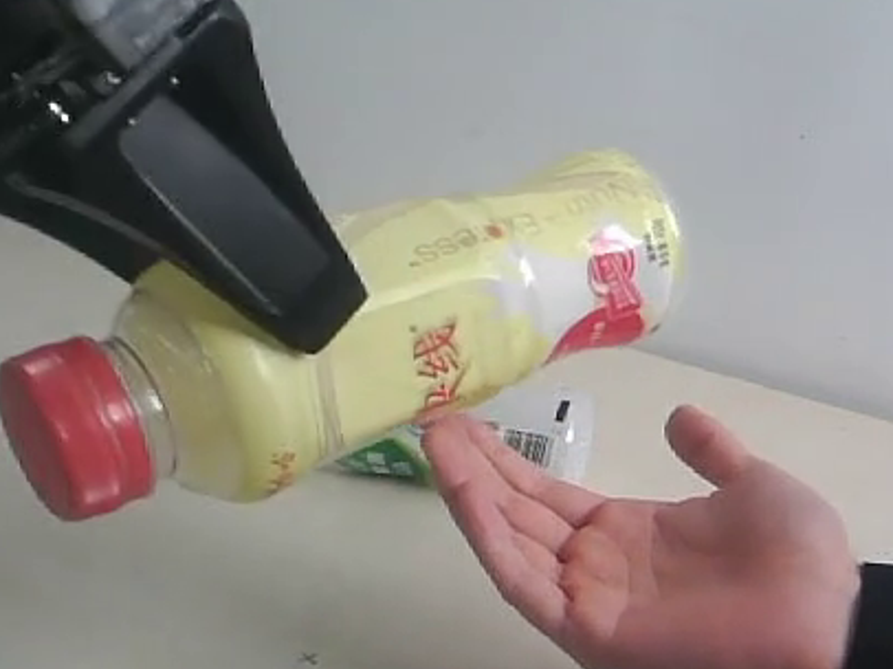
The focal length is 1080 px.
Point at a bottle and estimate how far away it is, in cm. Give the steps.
Position in the image: (491, 287)
Endpoints: (8, 434), (678, 259)
Apparent size = √((678 − 8)² + (434 − 259)²) = 692 px
Physical size ≈ 18.2 cm
Distance from the camera = focal length × physical size ÷ apparent size = 1080 × 18.2 ÷ 692 = 28.4 cm
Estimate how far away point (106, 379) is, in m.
0.225
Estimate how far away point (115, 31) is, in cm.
19.6
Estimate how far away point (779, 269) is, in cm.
71.2
